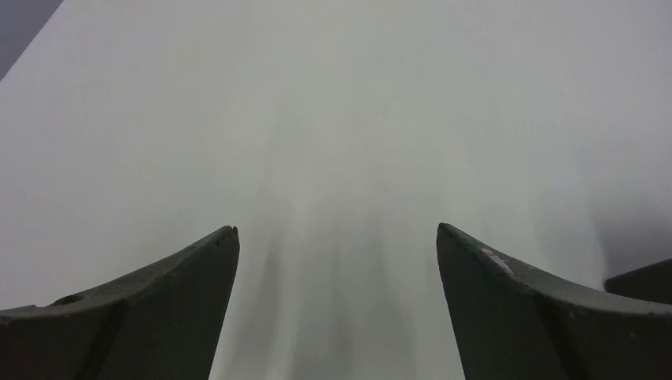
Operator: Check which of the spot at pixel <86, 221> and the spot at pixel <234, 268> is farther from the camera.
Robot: Looks like the spot at pixel <86, 221>.
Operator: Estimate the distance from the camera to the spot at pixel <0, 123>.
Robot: 23.6 cm.
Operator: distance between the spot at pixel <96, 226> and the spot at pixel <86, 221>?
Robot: Best guess: 0.8 cm.
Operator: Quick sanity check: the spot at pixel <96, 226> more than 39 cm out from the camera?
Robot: No
